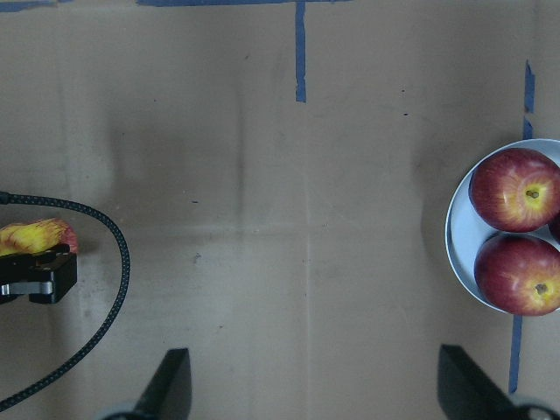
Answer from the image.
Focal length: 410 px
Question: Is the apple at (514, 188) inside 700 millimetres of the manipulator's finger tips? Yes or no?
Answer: yes

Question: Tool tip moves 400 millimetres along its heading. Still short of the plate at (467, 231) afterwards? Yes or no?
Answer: no

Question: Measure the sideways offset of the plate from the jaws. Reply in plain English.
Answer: The off-center distance of the plate from the gripper centerline is 182 millimetres right.

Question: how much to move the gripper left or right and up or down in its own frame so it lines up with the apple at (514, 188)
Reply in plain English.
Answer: Aligning the claw with the apple at (514, 188) in the gripper's frame takes 193 millimetres right and 54 millimetres up.

